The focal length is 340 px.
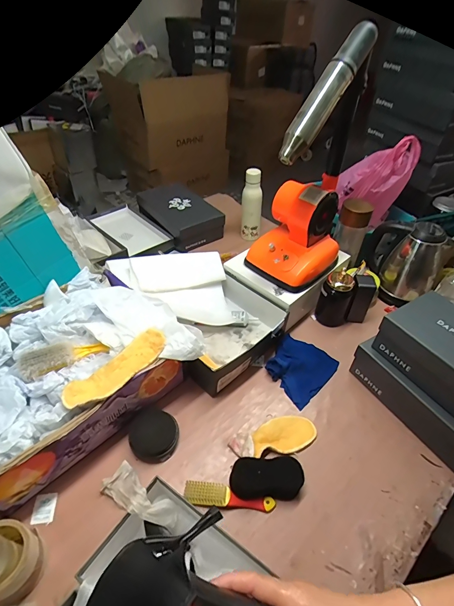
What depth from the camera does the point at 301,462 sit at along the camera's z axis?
2.123ft

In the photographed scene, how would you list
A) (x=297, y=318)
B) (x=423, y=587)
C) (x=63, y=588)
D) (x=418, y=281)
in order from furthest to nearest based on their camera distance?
(x=418, y=281) > (x=297, y=318) > (x=63, y=588) > (x=423, y=587)

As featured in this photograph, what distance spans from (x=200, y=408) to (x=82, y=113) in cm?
249.6

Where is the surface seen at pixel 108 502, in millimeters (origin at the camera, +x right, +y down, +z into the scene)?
(-206, 346, 593)

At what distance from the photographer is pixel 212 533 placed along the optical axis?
1.686 feet

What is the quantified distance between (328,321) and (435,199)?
59.2 centimetres

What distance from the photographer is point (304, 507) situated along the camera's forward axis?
59.6cm

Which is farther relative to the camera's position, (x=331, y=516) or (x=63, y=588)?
(x=331, y=516)

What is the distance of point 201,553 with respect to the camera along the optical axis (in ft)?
1.68

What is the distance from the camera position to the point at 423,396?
0.65 metres

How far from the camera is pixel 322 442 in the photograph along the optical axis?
2.218ft

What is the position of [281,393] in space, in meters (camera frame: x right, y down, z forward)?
(0.122, 0.203, 0.758)

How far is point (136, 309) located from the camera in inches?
27.40

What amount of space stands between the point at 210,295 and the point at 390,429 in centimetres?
51.6

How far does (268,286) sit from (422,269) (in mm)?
489

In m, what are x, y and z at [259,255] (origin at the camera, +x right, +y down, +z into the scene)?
(0.084, -0.121, 0.865)

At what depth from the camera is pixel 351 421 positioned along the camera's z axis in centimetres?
71.1

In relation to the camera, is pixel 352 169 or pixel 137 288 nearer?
pixel 137 288

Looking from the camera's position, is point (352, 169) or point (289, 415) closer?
point (289, 415)

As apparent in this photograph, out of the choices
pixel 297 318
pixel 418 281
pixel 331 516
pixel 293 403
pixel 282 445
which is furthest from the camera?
pixel 418 281

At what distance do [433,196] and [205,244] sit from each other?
78.6 cm

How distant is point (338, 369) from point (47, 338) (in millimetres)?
639

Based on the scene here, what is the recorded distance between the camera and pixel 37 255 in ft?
2.31
